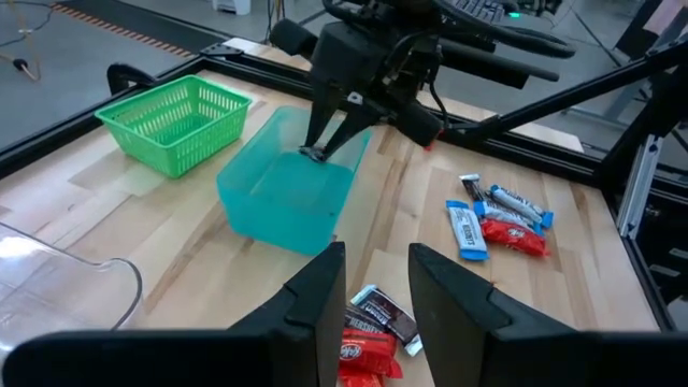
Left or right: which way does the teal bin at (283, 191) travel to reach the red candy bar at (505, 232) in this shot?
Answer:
right
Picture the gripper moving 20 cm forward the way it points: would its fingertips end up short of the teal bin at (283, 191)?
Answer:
Yes.
